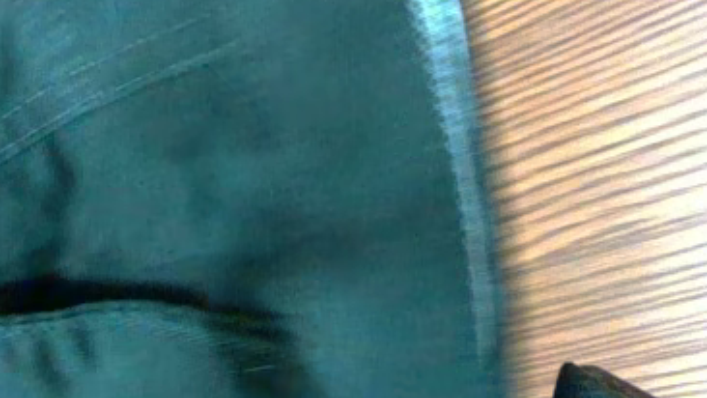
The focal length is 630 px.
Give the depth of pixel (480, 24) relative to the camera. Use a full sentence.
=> Pixel (480, 24) lies at roughly 14.6 cm from the camera.
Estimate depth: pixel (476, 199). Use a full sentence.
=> From where the picture was taken, pixel (476, 199) is about 15.3 cm away.
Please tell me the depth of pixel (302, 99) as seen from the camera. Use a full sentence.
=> In this image, the depth of pixel (302, 99) is roughly 15.1 cm.
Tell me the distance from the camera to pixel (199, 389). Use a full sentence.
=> The distance between the lens and pixel (199, 389) is 17.5 cm.
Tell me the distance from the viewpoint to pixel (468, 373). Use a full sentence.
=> Along the camera's viewing axis, pixel (468, 373) is 16.0 cm out.
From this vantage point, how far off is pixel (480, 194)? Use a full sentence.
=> The scene depth at pixel (480, 194) is 15.3 cm.
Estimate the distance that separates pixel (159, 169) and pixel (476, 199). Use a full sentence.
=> Pixel (159, 169) and pixel (476, 199) sit about 8.3 cm from each other.
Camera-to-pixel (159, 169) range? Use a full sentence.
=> The camera is separated from pixel (159, 169) by 16.6 cm.
